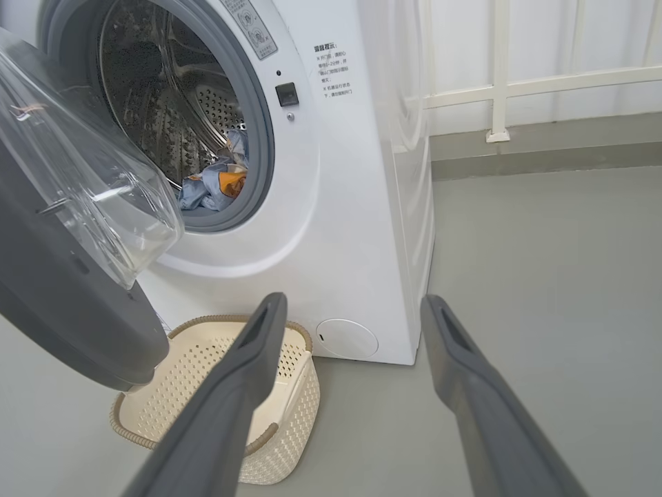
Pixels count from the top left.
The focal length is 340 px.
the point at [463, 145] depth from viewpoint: 103 centimeters.
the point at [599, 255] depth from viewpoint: 63 centimeters.
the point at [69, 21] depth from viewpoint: 36 centimeters.
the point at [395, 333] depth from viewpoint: 48 centimeters.
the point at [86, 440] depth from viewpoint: 59 centimeters.
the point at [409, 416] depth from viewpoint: 48 centimeters.
